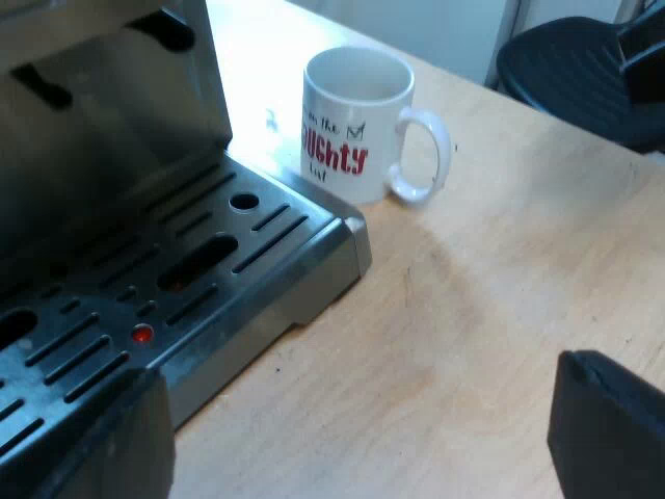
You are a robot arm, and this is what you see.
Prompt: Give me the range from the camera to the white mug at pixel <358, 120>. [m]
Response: roughly 0.432 m

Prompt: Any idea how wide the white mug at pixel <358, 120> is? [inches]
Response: roughly 4.0 in

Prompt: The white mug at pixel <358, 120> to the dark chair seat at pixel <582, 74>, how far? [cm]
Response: roughly 74.1 cm

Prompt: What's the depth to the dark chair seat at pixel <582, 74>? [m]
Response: roughly 1.032 m

